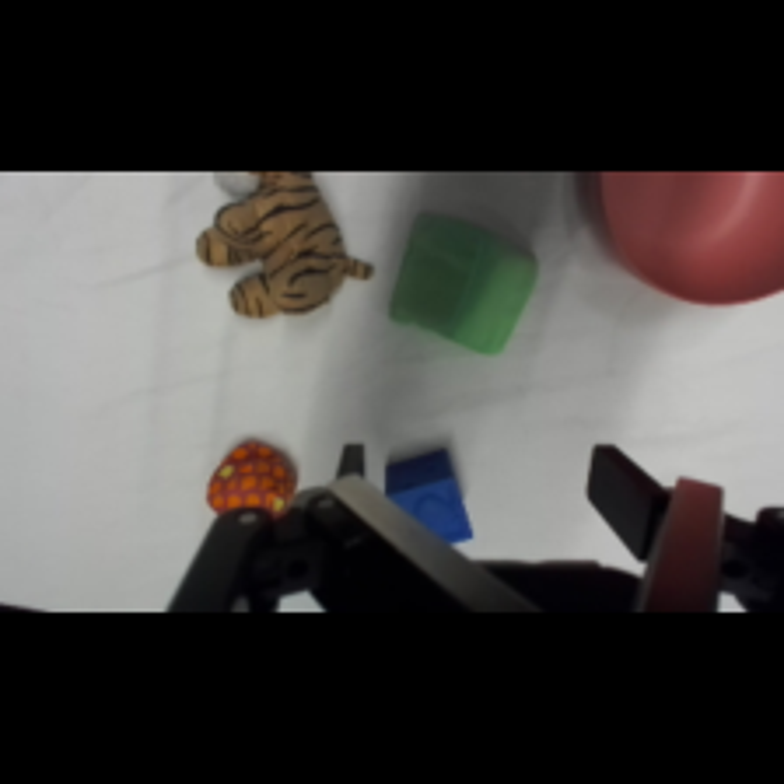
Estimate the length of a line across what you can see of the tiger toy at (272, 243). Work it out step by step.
Actual span ≈ 7.5 cm
Edges: (242, 198), (314, 305)
Span in the image = √((314 − 242)² + (305 − 198)²) = 129 px
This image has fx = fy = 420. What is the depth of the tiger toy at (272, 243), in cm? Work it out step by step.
Distance from the camera = focal length × actual span ÷ span in the image = 420 × 7.5 ÷ 129 = 24.4 cm
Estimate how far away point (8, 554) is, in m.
0.393
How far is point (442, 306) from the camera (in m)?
0.293
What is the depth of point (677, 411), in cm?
35.9
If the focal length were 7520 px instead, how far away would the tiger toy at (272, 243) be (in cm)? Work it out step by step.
Distance from the camera = focal length × actual span ÷ span in the image = 7520 × 7.5 ÷ 129 = 437.2 cm
